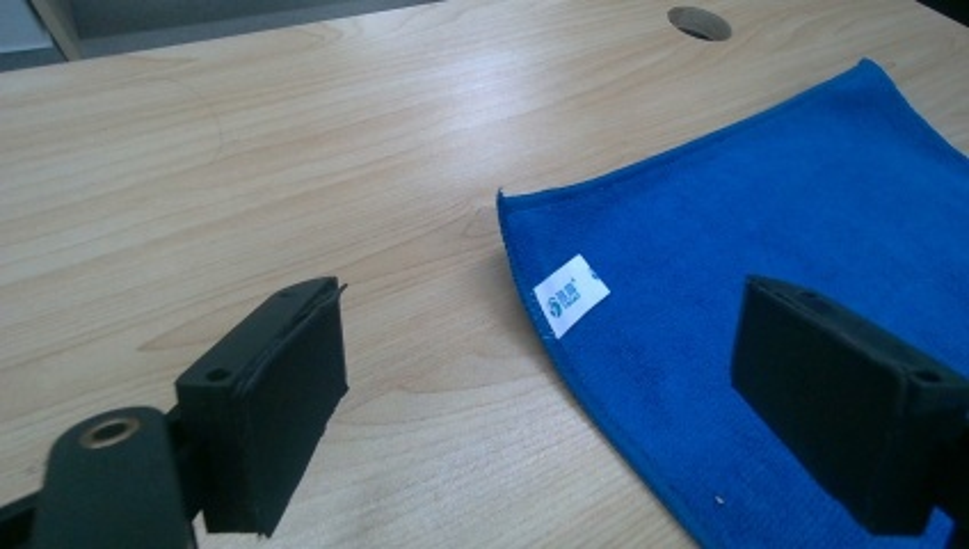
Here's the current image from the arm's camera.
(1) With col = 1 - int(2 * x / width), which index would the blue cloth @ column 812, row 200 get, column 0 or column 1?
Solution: Column 0
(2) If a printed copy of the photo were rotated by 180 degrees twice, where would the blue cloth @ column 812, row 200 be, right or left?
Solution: Right
